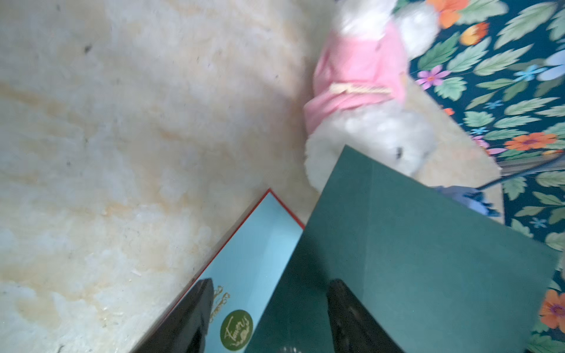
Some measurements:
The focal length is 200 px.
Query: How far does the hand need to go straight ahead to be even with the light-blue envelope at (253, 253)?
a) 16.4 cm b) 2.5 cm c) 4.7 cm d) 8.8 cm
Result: d
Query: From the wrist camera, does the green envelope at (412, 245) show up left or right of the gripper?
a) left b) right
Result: b
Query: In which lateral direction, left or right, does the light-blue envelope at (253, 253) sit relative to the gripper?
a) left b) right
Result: a
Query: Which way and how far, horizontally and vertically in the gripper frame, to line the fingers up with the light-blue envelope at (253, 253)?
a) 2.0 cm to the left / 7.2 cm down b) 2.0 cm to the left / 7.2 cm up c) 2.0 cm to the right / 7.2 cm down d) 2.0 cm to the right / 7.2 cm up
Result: a
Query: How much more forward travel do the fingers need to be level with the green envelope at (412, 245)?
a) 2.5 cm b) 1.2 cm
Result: a
